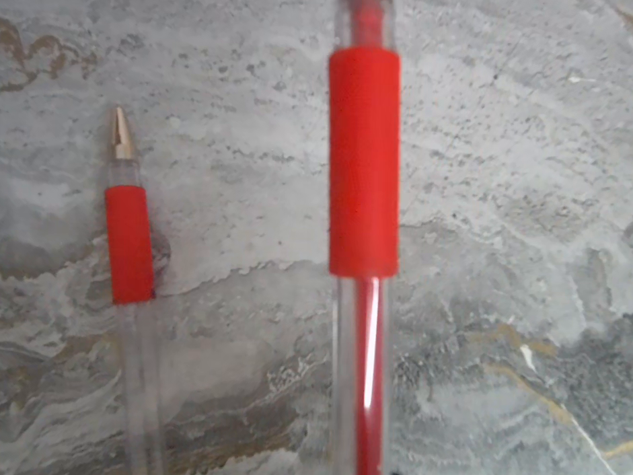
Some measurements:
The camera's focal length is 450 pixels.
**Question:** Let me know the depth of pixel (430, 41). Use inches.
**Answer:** Roughly 5.6 in

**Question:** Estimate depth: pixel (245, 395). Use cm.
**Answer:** Roughly 12.7 cm

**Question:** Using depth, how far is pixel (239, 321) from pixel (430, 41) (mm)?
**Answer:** Roughly 101 mm

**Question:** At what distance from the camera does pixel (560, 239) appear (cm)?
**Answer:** Roughly 13.5 cm

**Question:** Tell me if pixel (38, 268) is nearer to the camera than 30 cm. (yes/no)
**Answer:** Yes

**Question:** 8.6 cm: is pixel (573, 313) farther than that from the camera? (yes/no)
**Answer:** Yes

